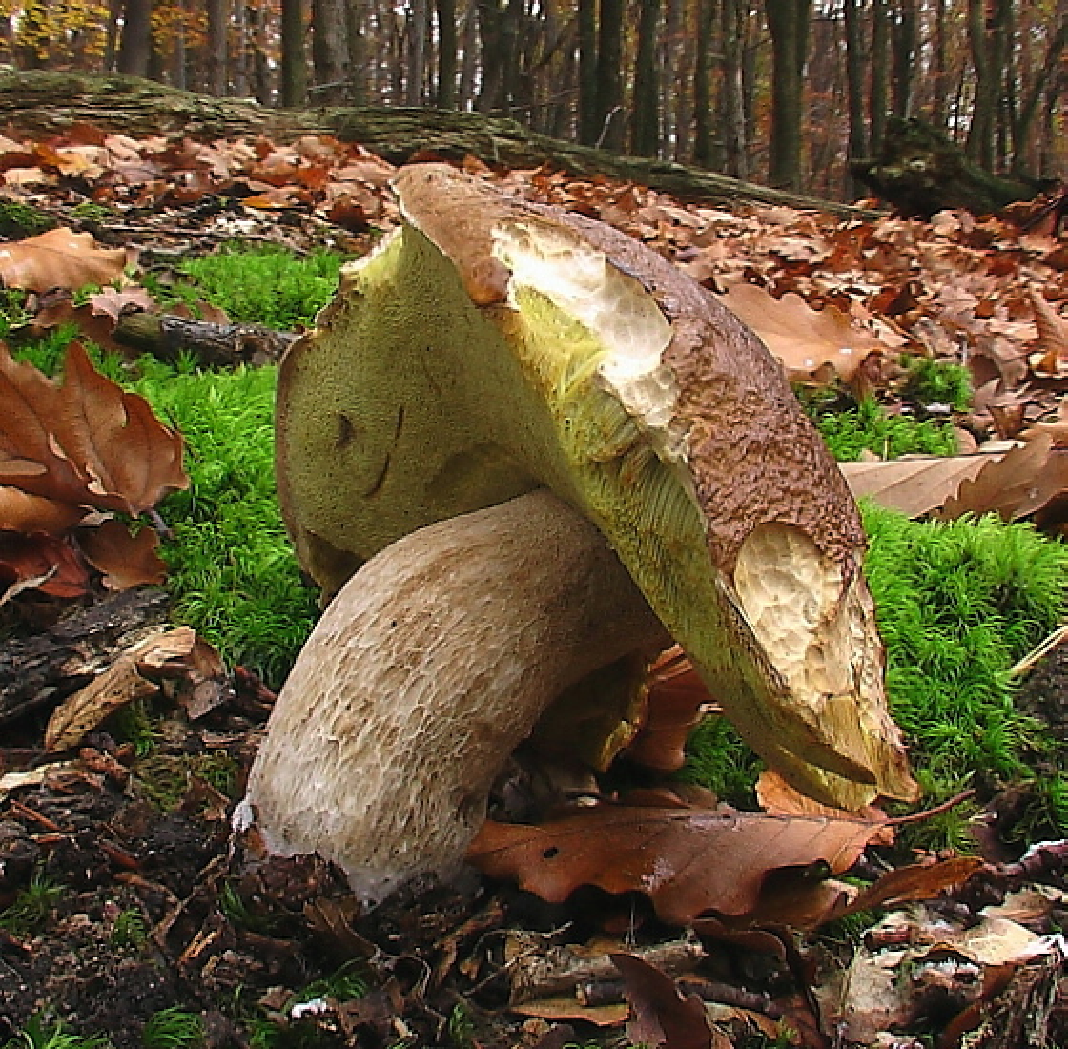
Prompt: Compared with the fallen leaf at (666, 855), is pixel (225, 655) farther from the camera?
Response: Yes.

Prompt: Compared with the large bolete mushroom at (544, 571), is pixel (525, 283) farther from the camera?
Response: No.

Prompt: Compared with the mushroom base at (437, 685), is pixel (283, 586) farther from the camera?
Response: Yes.

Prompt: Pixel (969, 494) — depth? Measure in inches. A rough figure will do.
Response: I'd estimate 21 in.

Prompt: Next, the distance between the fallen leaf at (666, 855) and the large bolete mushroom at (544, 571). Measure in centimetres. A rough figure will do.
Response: 7 cm or so.

